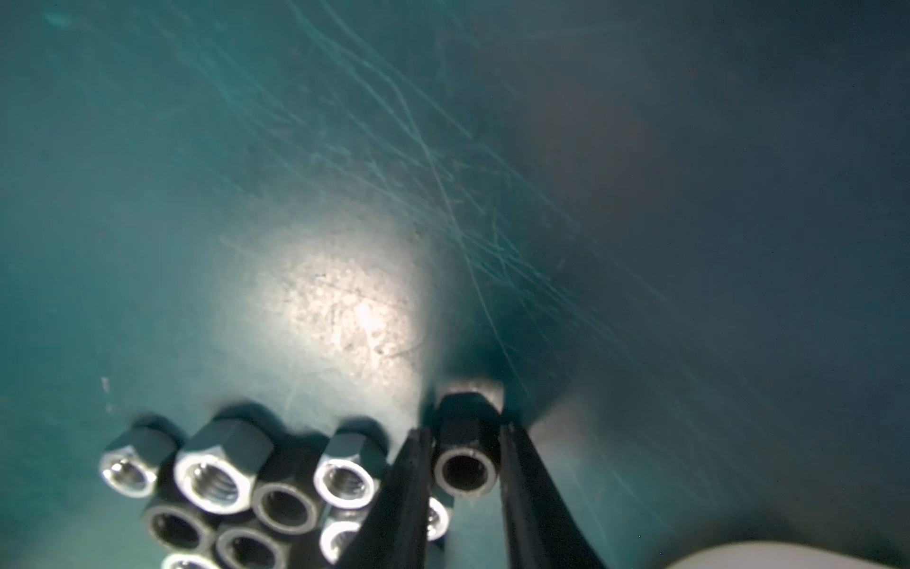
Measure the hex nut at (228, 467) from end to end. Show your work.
Physical size ≈ 2.4 cm
Opposite edges: (181, 449), (256, 478)
Size in the image = √((256 - 181)² + (478 - 449)²) = 80 px
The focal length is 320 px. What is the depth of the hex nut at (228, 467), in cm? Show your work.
Depth = focal length × physical size / size in the image = 320 × 2.4 / 80 = 9.6 cm
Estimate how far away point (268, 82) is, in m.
0.07
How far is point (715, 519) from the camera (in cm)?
9.7
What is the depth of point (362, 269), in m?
0.08
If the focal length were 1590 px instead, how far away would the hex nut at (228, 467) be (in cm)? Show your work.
Depth = focal length × physical size / size in the image = 1590 × 2.4 / 80 = 47.7 cm
